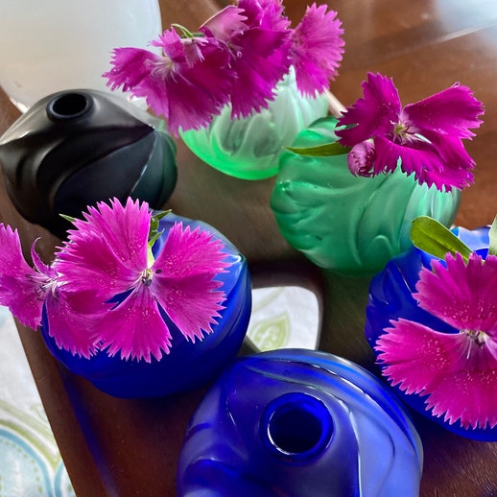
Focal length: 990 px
- i need the depth for the vase opening at (297, 426)
[cm] Round it. Just the number.
= 22
- What width must the gripper clear to close on the green frosted glass vase at (349, 207)? [cm] Round it. Just the number.
= 5
- Next: the green frosted glass vase at (349, 207) or the pink dianthus flower at (484, 343), which is closer to the camera?
= pink dianthus flower
- Determine whether the vase opening at (297, 426) is wider than 3 cm. Answer yes or no.
= No
